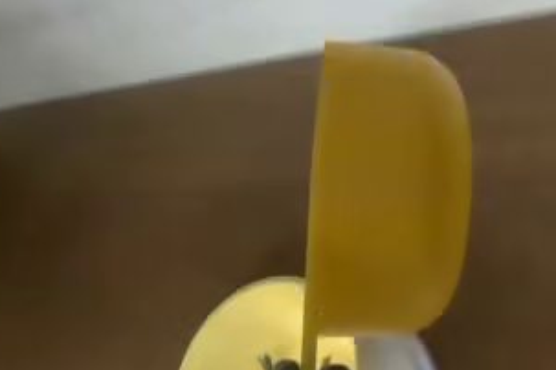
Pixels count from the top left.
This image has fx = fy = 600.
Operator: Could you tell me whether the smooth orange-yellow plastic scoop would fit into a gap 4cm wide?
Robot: Yes.
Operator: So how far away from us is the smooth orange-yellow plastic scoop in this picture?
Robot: About 10.1cm.
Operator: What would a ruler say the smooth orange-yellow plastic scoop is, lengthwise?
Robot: About 5.2cm.
